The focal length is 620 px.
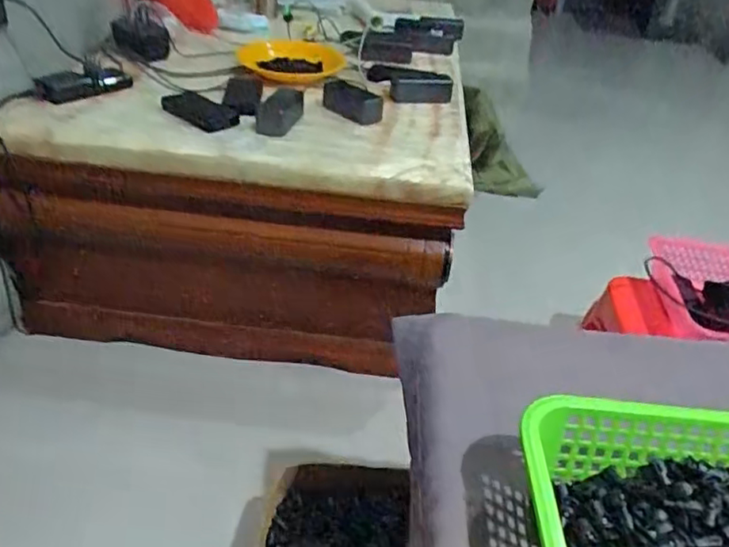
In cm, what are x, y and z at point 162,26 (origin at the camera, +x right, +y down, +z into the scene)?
(-45.0, -54.8, 137.0)

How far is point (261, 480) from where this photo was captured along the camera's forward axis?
1053mm

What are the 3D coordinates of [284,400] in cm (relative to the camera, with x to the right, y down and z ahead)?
(-15.5, 24.8, 120.2)

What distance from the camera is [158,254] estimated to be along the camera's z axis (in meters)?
1.136

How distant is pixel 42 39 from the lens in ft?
3.717

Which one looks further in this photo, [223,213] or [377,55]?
[377,55]

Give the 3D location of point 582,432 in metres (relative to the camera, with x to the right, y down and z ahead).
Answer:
(0.165, 0.121, 0.469)

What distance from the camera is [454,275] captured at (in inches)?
88.30

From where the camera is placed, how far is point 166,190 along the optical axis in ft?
3.519

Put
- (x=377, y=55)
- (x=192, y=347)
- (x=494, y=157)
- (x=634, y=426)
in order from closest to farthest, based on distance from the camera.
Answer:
(x=634, y=426), (x=192, y=347), (x=377, y=55), (x=494, y=157)

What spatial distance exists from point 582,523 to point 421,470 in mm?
129

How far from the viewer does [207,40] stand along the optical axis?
4.649 ft

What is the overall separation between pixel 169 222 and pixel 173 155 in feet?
0.419

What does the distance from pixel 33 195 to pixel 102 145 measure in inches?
6.93

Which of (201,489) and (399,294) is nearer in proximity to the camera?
(201,489)

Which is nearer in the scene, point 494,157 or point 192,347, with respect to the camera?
point 192,347

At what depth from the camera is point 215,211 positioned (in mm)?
1096

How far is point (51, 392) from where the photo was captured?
3.684 ft

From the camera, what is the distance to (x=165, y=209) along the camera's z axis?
3.602 feet

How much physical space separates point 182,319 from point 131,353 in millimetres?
144

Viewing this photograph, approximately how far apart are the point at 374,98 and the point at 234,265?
0.402 m

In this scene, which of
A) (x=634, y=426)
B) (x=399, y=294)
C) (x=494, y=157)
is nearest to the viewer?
(x=634, y=426)

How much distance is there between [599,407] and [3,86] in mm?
1148
